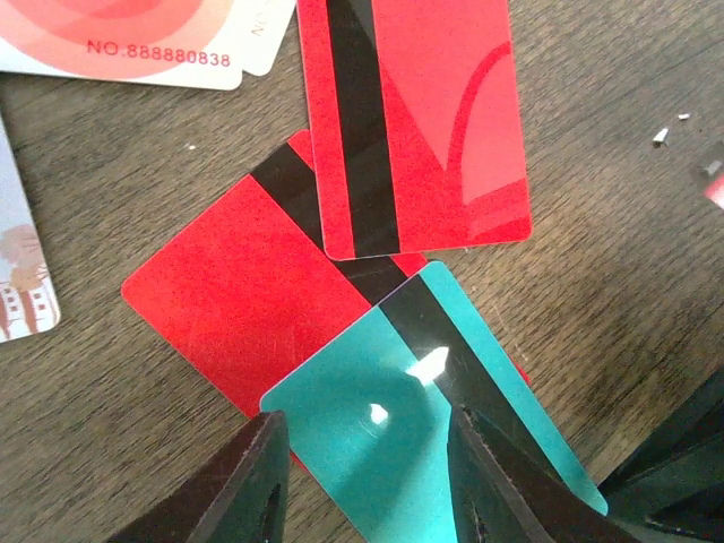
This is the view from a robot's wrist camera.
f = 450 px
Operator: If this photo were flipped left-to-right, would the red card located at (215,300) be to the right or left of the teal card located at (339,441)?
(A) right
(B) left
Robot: A
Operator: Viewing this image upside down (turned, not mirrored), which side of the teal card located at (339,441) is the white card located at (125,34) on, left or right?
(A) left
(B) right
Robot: B
